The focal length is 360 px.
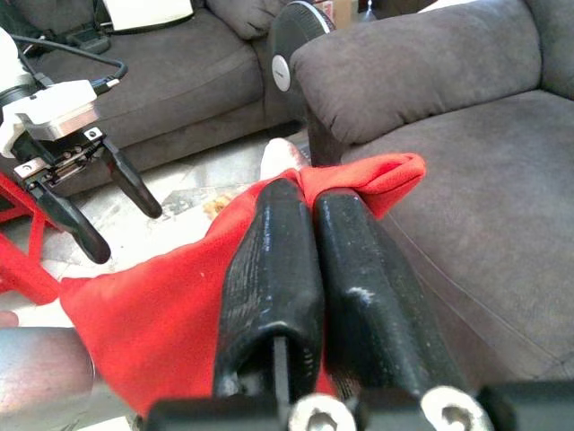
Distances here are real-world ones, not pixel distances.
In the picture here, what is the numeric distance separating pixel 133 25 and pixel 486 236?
1059 millimetres

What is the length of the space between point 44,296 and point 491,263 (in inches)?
37.74

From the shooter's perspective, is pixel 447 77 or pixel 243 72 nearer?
pixel 447 77

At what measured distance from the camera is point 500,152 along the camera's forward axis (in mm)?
573

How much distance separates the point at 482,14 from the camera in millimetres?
728

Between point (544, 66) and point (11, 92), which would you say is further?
point (544, 66)

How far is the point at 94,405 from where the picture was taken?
0.261 m

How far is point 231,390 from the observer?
65mm

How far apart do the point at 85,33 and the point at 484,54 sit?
104.4cm

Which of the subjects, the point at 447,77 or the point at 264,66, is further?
the point at 264,66

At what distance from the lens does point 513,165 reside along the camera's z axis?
54.6 centimetres

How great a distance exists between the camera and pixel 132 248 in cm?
89.3

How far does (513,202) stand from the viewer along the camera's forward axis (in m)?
0.493

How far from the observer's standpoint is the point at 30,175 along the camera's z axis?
0.263 metres

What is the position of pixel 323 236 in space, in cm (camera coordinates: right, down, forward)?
(0.7, 0.5, 6.7)

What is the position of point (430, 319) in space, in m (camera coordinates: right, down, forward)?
(0.025, 0.019, 0.061)

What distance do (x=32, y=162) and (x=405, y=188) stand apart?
0.282m
